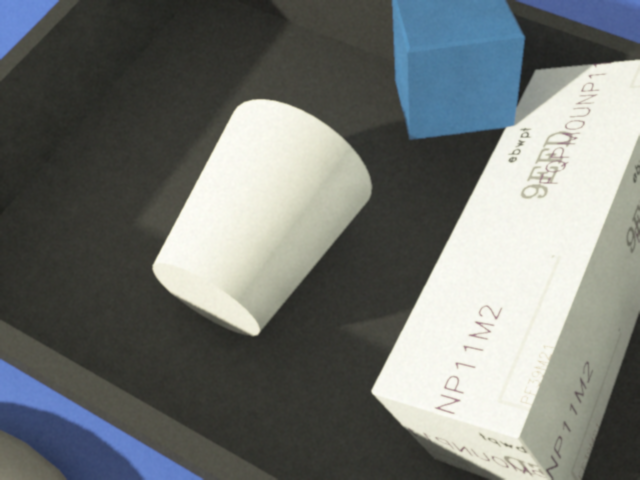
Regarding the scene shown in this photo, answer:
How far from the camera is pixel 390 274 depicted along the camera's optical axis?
0.385 metres

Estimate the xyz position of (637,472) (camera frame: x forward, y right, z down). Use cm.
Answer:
(33.2, 15.6, 11.4)

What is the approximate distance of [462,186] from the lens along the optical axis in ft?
1.350

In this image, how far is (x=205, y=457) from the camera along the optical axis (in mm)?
269

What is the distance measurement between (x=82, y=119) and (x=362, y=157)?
0.184m

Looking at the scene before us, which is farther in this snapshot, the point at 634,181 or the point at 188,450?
the point at 634,181

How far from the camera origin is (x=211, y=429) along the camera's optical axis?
345 mm

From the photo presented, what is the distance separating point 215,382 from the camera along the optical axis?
35.7 cm

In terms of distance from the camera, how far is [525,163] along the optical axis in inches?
13.24

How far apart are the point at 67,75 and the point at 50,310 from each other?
14.3 cm

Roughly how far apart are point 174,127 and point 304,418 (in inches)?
8.12

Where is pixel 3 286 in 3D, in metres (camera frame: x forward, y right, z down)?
(0.386, -0.181, 0.027)

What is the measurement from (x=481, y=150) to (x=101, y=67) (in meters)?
0.248

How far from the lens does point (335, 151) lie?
13.06 inches

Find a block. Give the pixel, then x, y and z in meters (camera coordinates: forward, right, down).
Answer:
(456, 65), at (0.329, 0.066, -0.085)

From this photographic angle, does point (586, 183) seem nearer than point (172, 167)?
Yes

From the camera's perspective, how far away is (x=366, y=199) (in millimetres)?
363

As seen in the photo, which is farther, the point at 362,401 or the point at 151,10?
the point at 151,10
